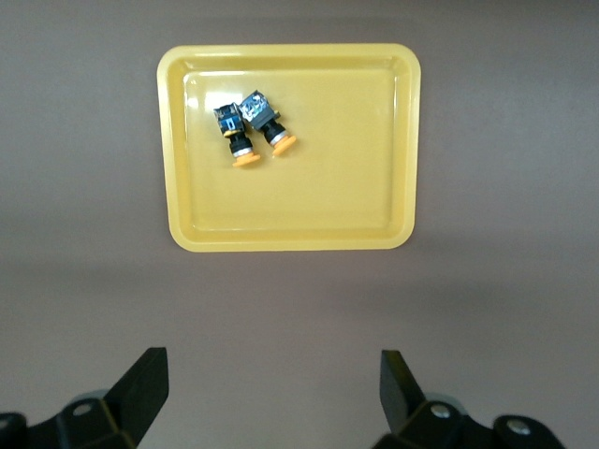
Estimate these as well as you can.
depth at the yellow tray (m) = 0.513
the yellow tray - width (m) = 0.337
